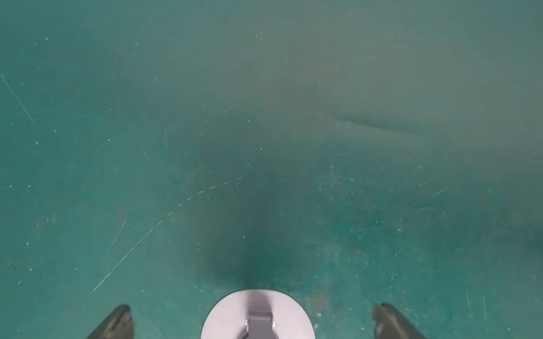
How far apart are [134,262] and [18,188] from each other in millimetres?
110

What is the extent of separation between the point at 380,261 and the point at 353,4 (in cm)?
20.6

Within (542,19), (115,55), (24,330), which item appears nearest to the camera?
(24,330)

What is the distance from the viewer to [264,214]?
0.808ft

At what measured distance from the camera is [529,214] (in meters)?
0.256

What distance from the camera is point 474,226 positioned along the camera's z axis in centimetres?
25.3

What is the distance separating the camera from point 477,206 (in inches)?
10.05

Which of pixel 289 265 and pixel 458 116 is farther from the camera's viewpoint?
pixel 458 116

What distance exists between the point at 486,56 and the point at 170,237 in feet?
0.981

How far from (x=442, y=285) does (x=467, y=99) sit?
0.142 meters

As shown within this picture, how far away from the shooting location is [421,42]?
10.83 inches

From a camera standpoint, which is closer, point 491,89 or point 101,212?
point 101,212

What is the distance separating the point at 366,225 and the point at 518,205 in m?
0.119

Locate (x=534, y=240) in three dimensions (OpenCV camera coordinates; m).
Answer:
(0.197, 0.049, 0.253)

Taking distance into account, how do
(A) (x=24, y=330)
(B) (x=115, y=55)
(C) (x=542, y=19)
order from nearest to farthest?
(A) (x=24, y=330)
(B) (x=115, y=55)
(C) (x=542, y=19)

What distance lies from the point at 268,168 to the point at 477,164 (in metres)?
0.167

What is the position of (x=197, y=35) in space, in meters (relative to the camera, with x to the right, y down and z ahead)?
(-0.066, -0.111, 0.267)

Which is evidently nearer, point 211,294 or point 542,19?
point 211,294

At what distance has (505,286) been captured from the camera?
0.811 feet

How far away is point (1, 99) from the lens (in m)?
0.249

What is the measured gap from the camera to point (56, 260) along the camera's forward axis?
0.764 feet

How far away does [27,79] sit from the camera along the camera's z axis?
0.253 m

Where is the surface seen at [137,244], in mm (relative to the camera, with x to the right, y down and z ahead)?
(-103, 53, 238)
